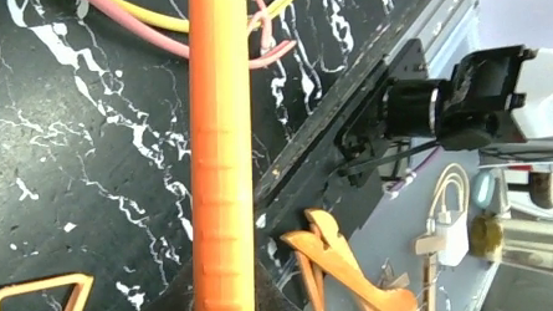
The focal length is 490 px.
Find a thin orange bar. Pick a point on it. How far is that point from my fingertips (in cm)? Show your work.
Where the fingertips would meet: at (227, 265), depth ≈ 14.9 cm
Thin orange bar: at (219, 8), depth ≈ 9.0 cm
Forward = object depth − fingertip depth = 9.0 − 14.9 = -5.9 cm
Right of the fingertips ≈ -0.1 cm
Down from the fingertips ≈ -5.5 cm
Distance = √(forward² + right² + down²) = √((-5.9)² + (-0.1)² + (-5.5)²) = 8.1 cm
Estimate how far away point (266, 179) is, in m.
0.418
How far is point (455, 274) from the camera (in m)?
0.756
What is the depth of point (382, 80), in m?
0.526
